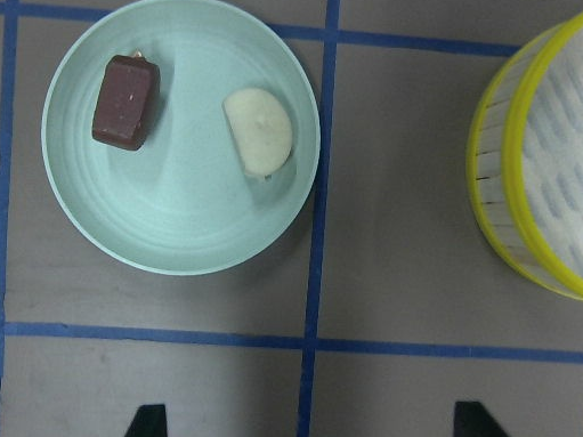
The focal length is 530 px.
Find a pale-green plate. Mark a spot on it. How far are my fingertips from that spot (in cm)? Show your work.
Where the fingertips would meet: at (307, 420), depth ≈ 16.0 cm
Pale-green plate: at (173, 207), depth ≈ 40.5 cm
Ahead = object depth − fingertip depth = 40.5 − 16.0 = 24.5 cm
Right of the fingertips ≈ -8.4 cm
Down from the fingertips ≈ -7.5 cm
Distance = √(ahead² + right² + down²) = √(24.5² + (-8.4)² + (-7.5)²) = 27.0 cm
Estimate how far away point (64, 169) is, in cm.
38.7
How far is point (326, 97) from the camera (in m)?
0.41
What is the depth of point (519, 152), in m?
0.34
